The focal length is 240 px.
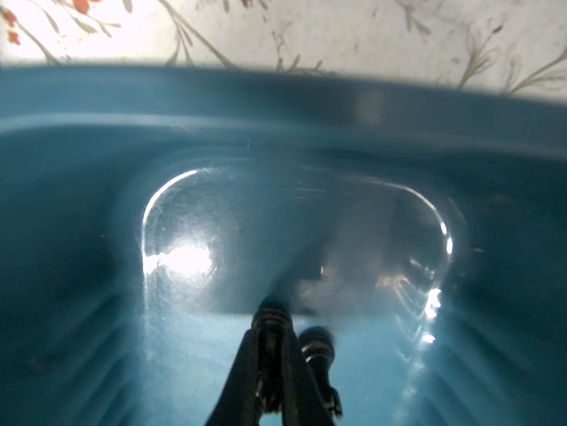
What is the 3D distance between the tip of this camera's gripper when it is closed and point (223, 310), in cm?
2.5

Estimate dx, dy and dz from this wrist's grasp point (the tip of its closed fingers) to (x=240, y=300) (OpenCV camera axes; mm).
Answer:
(-13, -13, 9)

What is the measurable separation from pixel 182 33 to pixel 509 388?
159 mm

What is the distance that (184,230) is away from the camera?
3.65 inches

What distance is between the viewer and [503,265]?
0.295 feet

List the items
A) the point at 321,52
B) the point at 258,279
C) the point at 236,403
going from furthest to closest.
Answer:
the point at 258,279, the point at 321,52, the point at 236,403

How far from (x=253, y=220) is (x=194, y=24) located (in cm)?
6.5

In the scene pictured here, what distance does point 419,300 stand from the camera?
0.11m

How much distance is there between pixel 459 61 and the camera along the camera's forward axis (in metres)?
0.09

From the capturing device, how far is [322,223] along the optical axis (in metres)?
0.10

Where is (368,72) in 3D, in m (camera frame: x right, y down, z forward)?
(0.030, -0.046, 0.084)

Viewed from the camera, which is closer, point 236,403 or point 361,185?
point 236,403

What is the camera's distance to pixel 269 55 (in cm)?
8.0

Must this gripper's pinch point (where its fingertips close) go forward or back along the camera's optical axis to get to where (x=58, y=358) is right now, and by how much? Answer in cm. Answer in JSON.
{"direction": "back", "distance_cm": 2.5}

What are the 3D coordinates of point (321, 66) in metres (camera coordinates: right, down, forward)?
(0.013, -0.047, 0.082)

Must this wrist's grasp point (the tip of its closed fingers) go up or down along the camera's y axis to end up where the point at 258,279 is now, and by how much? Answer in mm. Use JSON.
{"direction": "up", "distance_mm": 22}

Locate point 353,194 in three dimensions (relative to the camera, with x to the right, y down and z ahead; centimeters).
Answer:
(2.6, -0.7, 9.3)

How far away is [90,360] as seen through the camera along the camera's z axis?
0.08 meters

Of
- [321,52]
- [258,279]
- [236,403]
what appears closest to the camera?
[236,403]

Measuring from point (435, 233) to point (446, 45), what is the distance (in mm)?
64

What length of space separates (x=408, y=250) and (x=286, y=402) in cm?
7.1

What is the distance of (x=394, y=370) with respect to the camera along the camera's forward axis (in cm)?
12.2

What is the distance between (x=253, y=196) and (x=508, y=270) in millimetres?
94

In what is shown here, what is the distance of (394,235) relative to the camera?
0.326 feet

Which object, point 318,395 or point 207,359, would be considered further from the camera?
point 207,359

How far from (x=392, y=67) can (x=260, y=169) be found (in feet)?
0.19

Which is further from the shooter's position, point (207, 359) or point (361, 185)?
point (207, 359)
